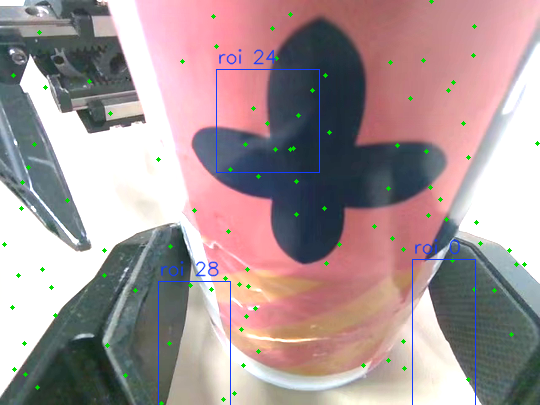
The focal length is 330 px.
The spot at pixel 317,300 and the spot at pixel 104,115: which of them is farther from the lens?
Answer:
the spot at pixel 104,115
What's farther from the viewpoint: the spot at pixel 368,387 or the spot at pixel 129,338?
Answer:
the spot at pixel 368,387
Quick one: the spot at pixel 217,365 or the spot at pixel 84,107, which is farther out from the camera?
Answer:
the spot at pixel 84,107
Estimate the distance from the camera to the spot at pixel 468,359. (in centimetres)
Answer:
7.0 centimeters
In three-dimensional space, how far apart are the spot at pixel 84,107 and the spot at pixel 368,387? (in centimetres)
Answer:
14.2 centimeters
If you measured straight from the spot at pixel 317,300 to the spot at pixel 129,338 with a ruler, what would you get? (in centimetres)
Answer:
3.3 centimeters
